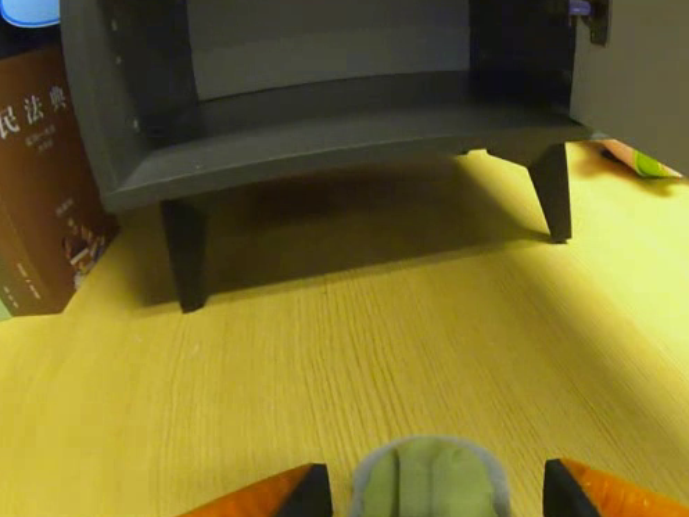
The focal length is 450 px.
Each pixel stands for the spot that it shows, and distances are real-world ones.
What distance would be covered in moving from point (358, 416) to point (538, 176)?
0.819 ft

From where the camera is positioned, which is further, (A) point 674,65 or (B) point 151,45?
(B) point 151,45

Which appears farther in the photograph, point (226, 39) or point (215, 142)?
point (226, 39)

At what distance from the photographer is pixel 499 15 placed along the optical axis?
39.1 cm

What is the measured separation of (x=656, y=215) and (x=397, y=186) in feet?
0.94

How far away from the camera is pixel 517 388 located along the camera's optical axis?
0.24 m

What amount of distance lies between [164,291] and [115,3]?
10.88 inches

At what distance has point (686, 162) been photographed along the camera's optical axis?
187mm

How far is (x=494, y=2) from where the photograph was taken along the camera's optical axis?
39.2 cm

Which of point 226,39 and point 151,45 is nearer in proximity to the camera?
point 151,45

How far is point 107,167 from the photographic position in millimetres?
254

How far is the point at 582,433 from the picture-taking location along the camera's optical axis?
0.663 ft

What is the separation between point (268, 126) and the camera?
33.2cm

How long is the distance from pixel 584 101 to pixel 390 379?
256 millimetres

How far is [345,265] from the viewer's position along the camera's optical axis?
37.1 cm

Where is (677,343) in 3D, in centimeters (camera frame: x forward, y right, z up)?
(23.8, 22.6, -6.8)

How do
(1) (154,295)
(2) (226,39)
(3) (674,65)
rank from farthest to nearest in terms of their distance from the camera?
1. (2) (226,39)
2. (1) (154,295)
3. (3) (674,65)

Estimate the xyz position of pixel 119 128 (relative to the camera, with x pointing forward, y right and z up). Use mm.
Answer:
(272, -162, 102)

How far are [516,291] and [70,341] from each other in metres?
0.38

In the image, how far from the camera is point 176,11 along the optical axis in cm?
39.6

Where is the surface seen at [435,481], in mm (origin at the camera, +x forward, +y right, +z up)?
(177, 37, -117)

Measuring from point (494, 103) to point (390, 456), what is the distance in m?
0.31

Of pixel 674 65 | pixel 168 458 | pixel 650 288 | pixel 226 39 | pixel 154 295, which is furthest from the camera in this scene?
pixel 226 39
